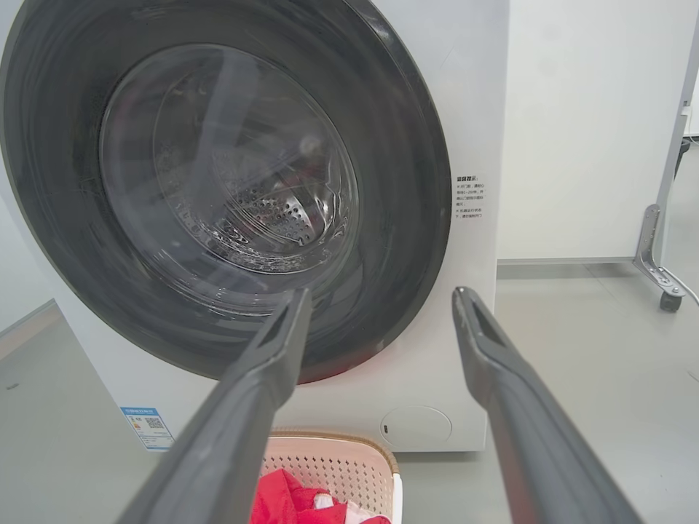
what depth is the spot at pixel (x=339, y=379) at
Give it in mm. 502 millimeters
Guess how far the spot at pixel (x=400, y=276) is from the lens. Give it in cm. 40 centimeters
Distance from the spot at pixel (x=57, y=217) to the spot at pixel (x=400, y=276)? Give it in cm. 40 centimeters
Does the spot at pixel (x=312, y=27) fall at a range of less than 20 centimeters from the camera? nope
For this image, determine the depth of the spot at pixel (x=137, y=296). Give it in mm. 485 millimeters
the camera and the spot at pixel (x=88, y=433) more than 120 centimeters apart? nope
